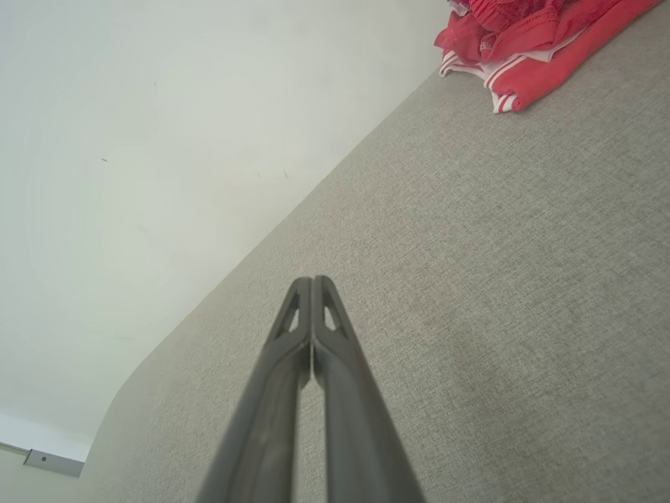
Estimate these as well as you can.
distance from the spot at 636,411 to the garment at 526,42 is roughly 251mm
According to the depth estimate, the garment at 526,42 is 257mm from the camera.
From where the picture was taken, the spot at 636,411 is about 121mm away.
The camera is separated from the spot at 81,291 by 677mm.
